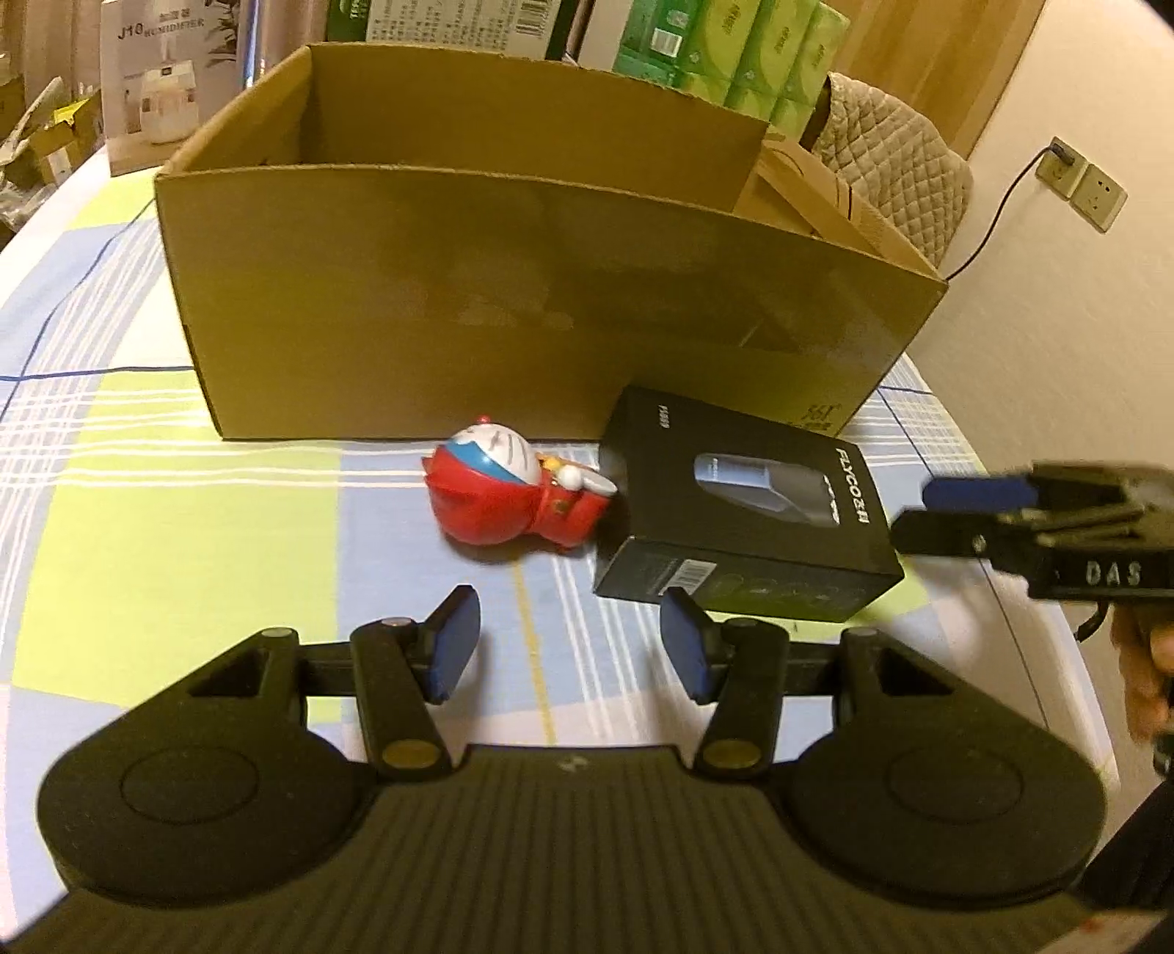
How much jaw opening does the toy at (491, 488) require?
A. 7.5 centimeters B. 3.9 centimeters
B
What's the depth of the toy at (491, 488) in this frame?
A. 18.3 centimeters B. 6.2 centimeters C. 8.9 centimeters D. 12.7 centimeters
A
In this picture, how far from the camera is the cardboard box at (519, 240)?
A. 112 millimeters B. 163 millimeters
B
